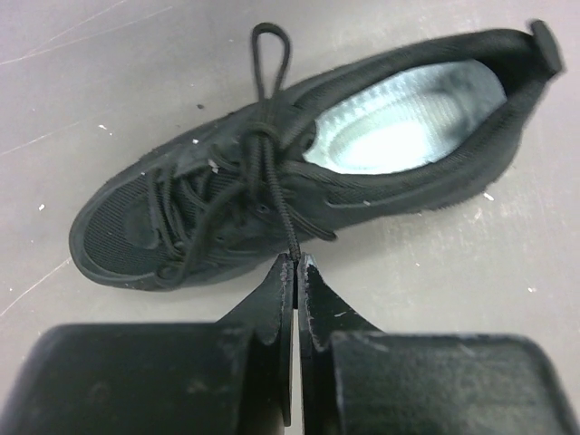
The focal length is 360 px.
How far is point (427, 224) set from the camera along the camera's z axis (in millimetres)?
237

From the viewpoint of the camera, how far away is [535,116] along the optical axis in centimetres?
22.5

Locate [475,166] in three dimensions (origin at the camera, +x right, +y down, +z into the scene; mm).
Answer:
(76, -22, 149)

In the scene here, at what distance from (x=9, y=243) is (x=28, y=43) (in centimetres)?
16.7

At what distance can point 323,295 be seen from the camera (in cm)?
9.7

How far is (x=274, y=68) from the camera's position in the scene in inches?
9.99

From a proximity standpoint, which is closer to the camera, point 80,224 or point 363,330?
point 363,330

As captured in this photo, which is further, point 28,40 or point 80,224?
point 28,40

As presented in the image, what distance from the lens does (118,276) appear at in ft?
0.694

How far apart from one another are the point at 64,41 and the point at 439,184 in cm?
30.8

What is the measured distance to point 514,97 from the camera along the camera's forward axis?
5.01 inches

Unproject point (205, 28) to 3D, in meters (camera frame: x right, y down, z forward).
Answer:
(-0.067, -0.142, 0.262)

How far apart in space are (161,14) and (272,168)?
21.0cm

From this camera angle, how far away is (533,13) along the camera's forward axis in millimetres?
225

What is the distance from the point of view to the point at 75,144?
282mm

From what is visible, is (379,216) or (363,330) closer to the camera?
(363,330)

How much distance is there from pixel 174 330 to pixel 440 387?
0.025 metres

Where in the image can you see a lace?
(276, 195)
